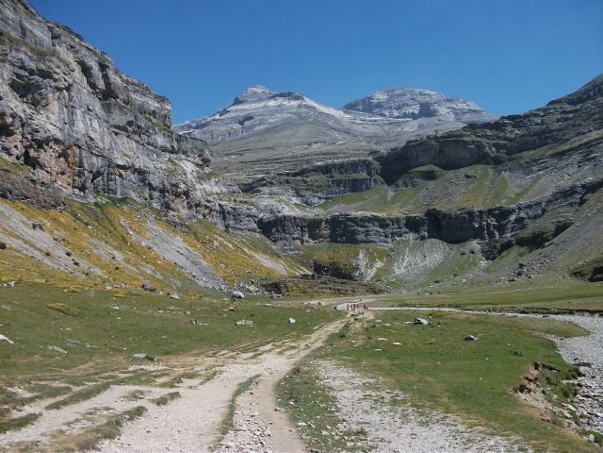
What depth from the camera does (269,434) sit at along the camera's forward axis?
2052cm

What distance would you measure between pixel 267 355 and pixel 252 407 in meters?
20.6

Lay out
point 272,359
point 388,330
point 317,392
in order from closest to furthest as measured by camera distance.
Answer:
1. point 317,392
2. point 272,359
3. point 388,330

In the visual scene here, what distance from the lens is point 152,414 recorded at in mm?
22422

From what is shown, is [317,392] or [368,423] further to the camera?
[317,392]

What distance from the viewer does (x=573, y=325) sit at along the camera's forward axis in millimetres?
65750

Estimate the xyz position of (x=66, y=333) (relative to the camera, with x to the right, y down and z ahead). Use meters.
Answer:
(-20.64, 9.39, 40.34)

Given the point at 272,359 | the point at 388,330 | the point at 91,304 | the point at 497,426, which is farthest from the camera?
the point at 388,330

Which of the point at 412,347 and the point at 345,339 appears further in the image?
the point at 345,339

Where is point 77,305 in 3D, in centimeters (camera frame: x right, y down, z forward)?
(-2459, 865, 5050)

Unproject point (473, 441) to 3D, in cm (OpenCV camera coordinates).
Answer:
(779, 971, 2081)

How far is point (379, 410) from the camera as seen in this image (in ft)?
85.5

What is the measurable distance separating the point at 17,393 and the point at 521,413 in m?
26.3

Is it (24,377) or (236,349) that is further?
(236,349)

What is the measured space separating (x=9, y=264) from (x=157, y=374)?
2124 inches

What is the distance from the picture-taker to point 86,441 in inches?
669

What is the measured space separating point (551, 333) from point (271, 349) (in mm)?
37936

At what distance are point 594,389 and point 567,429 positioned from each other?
12802 millimetres

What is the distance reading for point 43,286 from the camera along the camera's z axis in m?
58.0

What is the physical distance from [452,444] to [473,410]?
6.12 metres

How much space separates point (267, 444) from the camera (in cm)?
1908

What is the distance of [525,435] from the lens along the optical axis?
21.5 metres

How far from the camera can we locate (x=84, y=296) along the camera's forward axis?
189ft
